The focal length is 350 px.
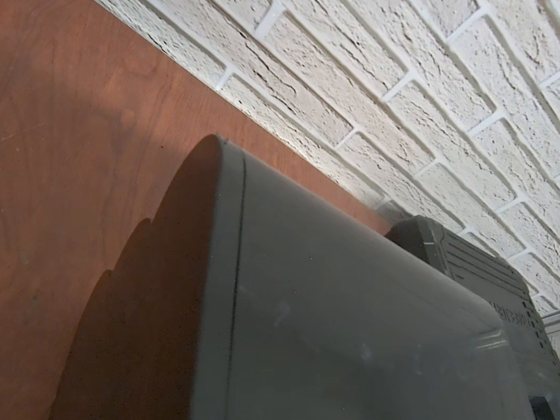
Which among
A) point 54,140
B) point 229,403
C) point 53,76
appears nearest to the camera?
point 229,403

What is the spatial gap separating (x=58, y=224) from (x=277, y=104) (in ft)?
1.03

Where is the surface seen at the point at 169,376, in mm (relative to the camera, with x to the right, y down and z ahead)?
(-29, 42, 91)

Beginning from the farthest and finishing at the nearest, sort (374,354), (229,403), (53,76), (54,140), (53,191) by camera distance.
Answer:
(53,76) → (54,140) → (53,191) → (374,354) → (229,403)

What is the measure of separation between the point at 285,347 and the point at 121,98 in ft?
1.05

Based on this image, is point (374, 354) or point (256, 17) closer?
point (374, 354)

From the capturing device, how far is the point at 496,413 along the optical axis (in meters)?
0.16

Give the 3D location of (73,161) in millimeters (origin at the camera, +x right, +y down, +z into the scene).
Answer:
(-162, -34, 286)

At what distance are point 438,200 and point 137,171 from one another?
47.5 cm

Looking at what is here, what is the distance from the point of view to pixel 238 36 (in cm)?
43.5

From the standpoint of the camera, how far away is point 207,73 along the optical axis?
465mm

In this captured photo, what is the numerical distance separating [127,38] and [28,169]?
0.629 feet

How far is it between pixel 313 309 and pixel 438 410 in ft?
0.22

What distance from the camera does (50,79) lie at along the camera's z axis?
0.31 metres

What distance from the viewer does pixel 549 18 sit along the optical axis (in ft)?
1.32

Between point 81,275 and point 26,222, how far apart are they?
0.05 m

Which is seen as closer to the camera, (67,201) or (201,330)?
(201,330)

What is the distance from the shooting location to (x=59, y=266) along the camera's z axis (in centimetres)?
24.1

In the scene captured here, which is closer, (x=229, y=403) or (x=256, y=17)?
(x=229, y=403)

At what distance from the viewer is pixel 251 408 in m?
0.09

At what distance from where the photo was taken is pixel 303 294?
0.12m

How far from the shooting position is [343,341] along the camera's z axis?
0.12 m

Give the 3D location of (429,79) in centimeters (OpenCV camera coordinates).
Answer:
(18.6, -14.8, 45.6)
